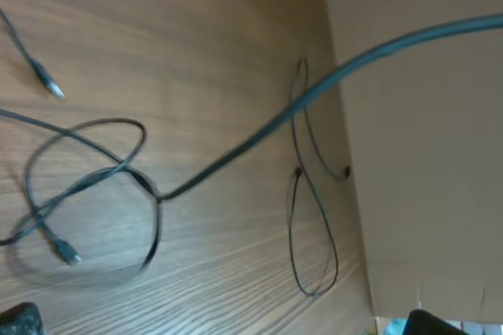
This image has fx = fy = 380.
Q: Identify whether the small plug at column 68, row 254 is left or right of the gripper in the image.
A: Left.
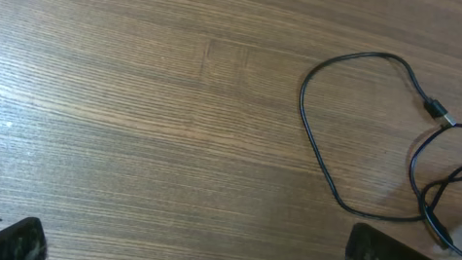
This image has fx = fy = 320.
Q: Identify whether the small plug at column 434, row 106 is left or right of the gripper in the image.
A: Right.
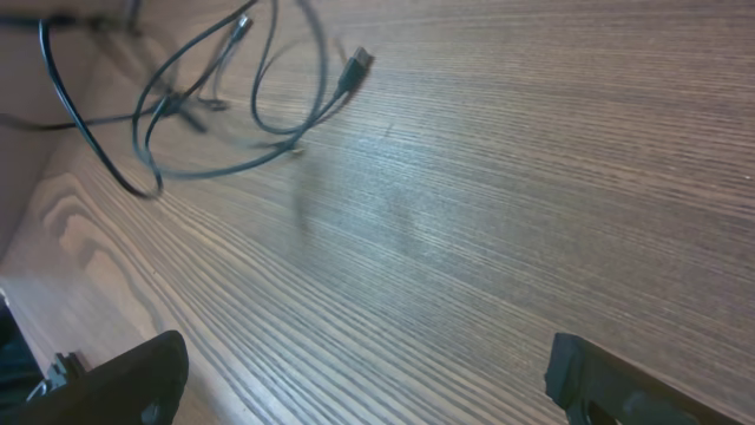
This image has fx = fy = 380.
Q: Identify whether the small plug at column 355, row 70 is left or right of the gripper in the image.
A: Left.
